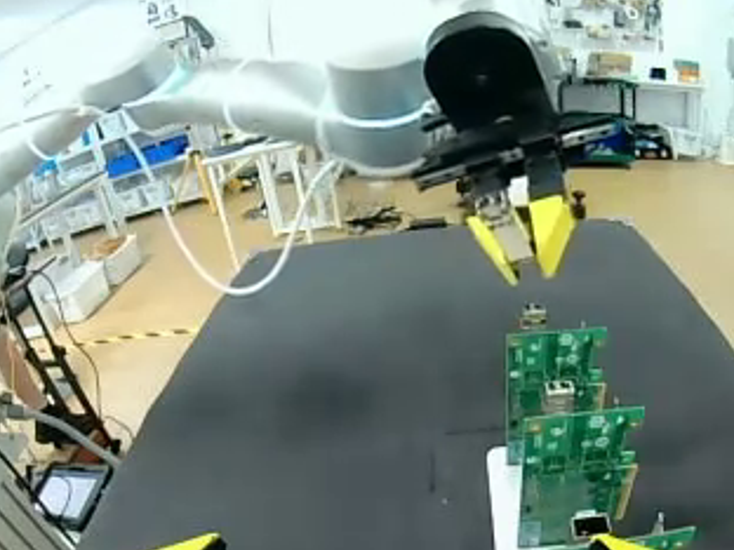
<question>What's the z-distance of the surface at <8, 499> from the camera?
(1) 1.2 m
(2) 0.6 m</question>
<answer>2</answer>
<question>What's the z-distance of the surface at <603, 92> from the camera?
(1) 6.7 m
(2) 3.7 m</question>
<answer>2</answer>
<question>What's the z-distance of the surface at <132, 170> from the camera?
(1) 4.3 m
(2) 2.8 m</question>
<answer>1</answer>
